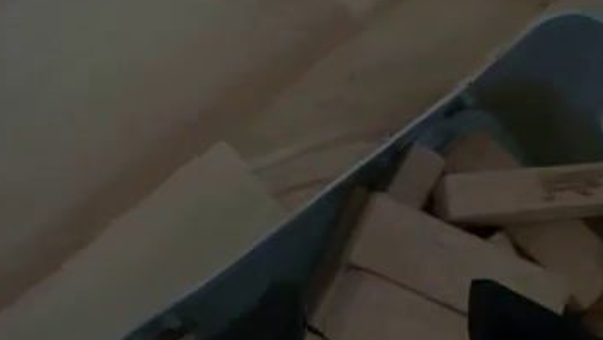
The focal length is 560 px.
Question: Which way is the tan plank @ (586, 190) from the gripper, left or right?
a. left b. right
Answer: b

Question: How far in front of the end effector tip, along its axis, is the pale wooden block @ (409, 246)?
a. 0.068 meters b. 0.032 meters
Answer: a

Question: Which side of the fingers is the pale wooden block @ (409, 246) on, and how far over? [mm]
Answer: Right 12 millimeters

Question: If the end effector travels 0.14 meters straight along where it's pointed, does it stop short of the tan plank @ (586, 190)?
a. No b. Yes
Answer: a

